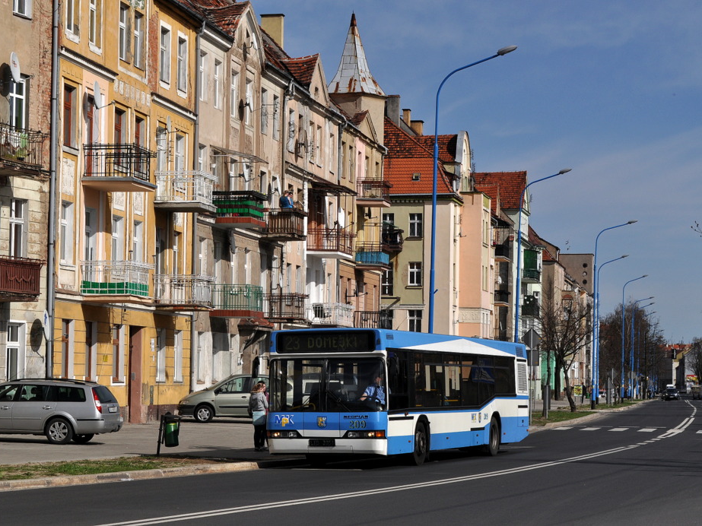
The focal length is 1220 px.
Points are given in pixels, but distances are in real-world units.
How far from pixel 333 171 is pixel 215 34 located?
17.3 m

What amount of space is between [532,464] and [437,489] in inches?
258

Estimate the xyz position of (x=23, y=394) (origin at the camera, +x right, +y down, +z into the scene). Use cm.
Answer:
(-729, 293, 2714)

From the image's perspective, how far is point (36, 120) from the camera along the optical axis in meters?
31.5

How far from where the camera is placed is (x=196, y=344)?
141 feet

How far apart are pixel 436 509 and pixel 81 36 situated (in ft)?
76.0

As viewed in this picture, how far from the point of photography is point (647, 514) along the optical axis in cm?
1465

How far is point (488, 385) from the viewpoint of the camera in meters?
27.7

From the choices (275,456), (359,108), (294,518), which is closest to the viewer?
(294,518)

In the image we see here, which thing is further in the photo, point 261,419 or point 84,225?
point 84,225

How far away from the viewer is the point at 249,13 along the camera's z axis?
47.4m

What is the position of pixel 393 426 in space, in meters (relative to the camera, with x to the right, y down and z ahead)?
(0.77, 2.97, 22.18)

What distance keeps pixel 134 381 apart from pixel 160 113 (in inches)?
348

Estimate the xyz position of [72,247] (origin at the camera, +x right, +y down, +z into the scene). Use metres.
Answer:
(-7.69, -0.43, 33.66)

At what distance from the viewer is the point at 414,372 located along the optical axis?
23.5 metres

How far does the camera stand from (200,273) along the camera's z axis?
4304 cm

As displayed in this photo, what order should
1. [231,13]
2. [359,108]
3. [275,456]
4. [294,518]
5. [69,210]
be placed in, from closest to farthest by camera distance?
[294,518] → [275,456] → [69,210] → [231,13] → [359,108]

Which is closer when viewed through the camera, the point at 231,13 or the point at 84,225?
the point at 84,225

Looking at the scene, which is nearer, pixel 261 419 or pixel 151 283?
pixel 261 419

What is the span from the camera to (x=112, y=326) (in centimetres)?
3641

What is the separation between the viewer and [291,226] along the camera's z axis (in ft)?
163

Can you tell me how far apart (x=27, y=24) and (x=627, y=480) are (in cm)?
1967

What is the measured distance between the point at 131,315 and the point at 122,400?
104 inches
